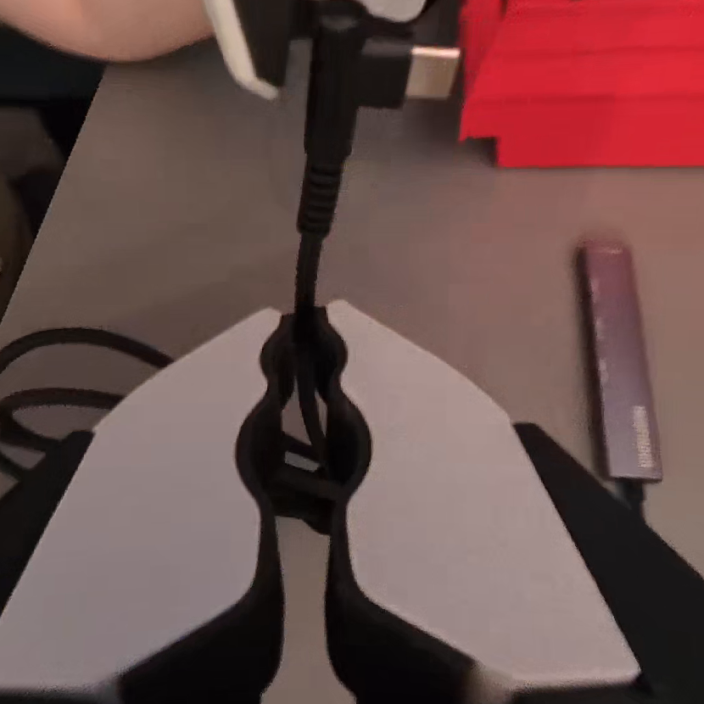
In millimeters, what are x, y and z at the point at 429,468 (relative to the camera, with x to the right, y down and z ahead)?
(10, 15, 90)

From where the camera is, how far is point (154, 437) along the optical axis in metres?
0.09

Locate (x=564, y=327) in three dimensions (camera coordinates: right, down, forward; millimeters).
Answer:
(92, -10, 305)

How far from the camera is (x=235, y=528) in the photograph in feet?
0.26

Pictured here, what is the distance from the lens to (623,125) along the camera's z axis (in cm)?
30.3

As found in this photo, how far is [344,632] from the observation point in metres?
0.07

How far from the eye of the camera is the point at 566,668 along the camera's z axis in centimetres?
6.7

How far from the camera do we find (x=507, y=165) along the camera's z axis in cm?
33.8

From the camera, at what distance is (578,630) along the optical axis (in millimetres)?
70

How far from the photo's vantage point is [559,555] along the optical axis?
0.08 meters

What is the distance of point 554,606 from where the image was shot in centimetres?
7.3

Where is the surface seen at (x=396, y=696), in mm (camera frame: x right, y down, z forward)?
(4, 36, 72)
